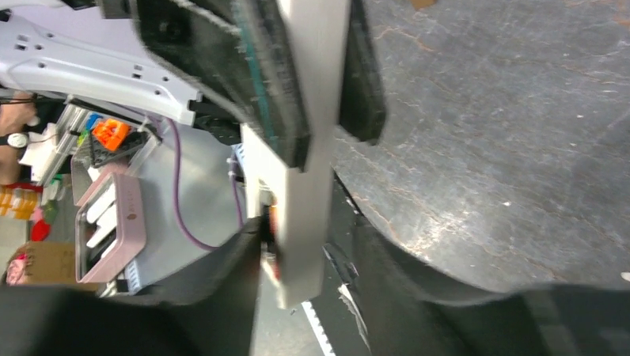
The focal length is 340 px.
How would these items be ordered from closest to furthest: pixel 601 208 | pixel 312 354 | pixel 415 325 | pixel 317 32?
pixel 415 325 → pixel 317 32 → pixel 601 208 → pixel 312 354

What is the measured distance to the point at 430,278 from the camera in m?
0.080

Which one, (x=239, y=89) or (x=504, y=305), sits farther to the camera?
(x=239, y=89)

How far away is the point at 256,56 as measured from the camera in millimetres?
81

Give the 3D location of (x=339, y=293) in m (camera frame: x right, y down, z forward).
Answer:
(0.029, 0.134, 0.397)

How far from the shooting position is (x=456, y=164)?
0.357 m

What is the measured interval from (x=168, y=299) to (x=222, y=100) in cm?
6.2

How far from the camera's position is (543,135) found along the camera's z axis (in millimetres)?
315

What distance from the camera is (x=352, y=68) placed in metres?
0.096

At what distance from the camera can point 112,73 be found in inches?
14.62

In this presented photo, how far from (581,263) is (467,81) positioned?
20.3cm

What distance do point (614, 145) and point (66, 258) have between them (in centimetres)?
290.0

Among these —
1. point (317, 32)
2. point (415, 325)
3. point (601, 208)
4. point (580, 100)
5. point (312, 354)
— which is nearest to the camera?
point (415, 325)

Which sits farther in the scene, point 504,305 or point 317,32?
point 317,32

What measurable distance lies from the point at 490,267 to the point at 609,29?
0.770ft

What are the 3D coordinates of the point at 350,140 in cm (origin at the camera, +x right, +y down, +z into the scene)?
(4.6, -4.9, 44.6)

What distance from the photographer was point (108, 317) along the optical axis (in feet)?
0.136

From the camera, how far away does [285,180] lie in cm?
10.6

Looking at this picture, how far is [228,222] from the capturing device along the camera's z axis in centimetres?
54.9

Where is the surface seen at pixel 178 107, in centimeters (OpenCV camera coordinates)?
(-15.9, -8.2, 39.7)

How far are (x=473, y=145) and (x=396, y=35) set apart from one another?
7.25 inches

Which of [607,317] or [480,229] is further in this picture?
[480,229]

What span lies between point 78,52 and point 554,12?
487mm
